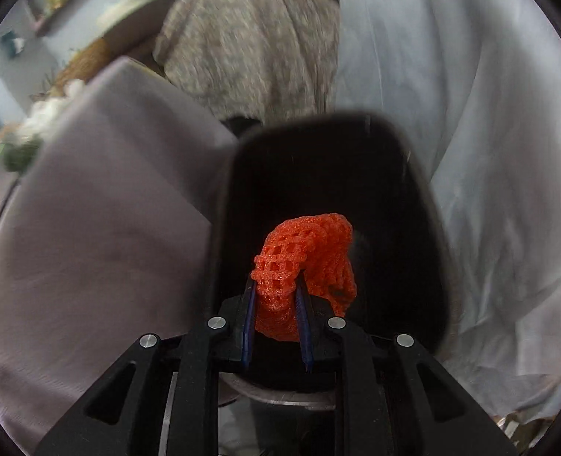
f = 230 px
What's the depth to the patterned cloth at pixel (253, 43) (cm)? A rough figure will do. 47
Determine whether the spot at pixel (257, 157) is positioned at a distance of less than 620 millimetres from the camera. Yes
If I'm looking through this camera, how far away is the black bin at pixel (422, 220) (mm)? 187
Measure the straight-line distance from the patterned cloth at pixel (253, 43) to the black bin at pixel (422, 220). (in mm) 619
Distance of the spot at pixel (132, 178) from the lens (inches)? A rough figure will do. 5
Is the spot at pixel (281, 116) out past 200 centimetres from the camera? No
